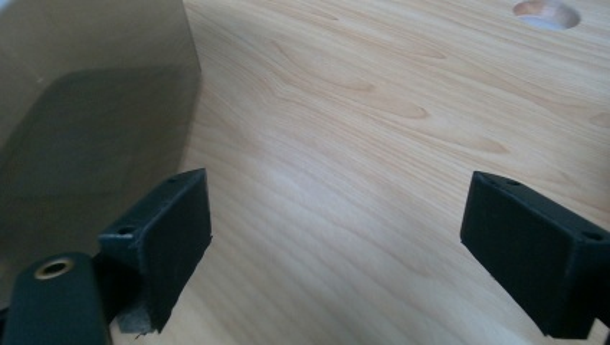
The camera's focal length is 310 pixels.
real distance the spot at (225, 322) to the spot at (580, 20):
13.4 inches.
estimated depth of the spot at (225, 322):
5.5 inches.
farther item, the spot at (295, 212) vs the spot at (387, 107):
The spot at (387, 107).
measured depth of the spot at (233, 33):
10.6 inches.
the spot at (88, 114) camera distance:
8.7 inches.
